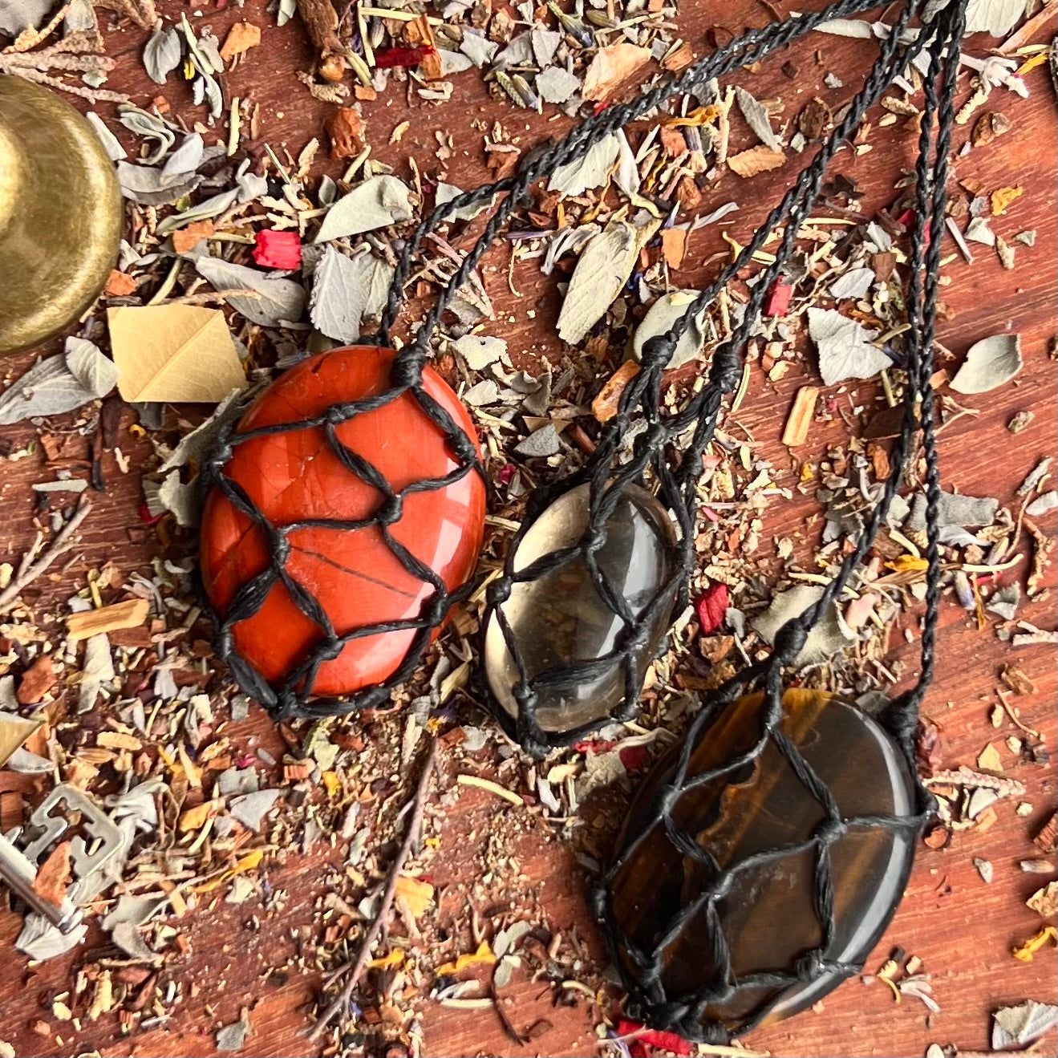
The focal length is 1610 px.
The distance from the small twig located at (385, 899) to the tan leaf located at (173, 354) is 60 mm.
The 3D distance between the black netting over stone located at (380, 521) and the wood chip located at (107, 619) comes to 32 mm.
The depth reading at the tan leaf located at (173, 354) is 164 mm.
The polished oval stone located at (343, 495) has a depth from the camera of 155 mm.
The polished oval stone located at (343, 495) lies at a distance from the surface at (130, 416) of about 28 mm.
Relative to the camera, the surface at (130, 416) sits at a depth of 167 mm.
